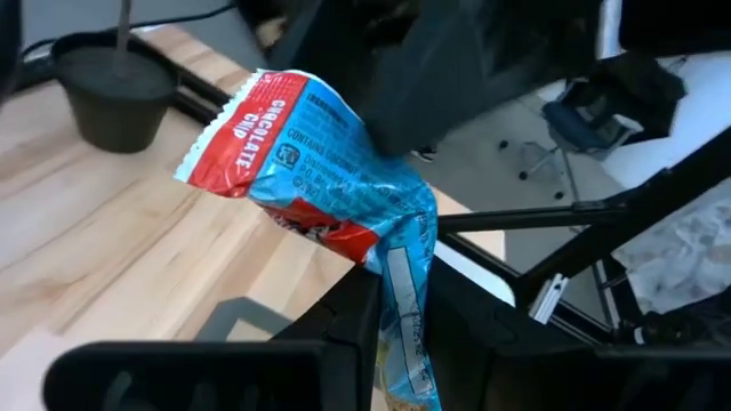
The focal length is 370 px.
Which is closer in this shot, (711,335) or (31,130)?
(31,130)

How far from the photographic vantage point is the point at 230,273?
419 mm

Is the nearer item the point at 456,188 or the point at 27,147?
the point at 27,147

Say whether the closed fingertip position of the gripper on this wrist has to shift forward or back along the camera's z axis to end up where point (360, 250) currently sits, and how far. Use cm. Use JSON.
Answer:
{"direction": "back", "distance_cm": 2.4}

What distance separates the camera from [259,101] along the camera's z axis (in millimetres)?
76

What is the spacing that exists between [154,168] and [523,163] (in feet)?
10.709

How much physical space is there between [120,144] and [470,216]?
46.2 cm

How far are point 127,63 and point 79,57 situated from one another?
4.5 cm

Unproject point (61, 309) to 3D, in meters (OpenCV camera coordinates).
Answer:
(-0.271, 0.089, 0.323)

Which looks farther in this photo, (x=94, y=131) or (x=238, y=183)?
(x=94, y=131)

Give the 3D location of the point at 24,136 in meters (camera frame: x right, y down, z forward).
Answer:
(-0.385, -0.082, 0.411)

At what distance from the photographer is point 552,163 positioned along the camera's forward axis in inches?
139.70

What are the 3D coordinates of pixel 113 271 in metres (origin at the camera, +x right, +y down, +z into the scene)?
(-0.252, 0.061, 0.364)

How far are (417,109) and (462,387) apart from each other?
5.6 cm

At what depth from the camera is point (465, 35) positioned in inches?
3.16

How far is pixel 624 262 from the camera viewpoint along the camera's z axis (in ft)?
8.157

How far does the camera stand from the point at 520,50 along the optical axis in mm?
100

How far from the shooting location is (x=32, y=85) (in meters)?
0.456

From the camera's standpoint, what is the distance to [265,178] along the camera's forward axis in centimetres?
7.2

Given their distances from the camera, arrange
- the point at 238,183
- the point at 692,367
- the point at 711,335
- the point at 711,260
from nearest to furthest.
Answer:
the point at 692,367
the point at 238,183
the point at 711,335
the point at 711,260

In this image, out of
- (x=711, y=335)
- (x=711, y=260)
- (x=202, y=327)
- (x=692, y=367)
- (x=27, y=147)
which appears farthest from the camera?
(x=711, y=260)

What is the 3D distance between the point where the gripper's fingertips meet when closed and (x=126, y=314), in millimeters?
343

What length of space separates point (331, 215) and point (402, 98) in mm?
28

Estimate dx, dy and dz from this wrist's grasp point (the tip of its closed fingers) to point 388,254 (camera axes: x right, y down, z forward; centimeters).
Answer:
(-0.5, -0.9, -2.2)

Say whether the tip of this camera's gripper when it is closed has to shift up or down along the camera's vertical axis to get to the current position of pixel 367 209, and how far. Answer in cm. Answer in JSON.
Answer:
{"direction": "up", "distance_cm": 1.9}

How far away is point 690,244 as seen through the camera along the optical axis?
2.072m

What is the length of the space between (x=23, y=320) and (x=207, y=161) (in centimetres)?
36.3
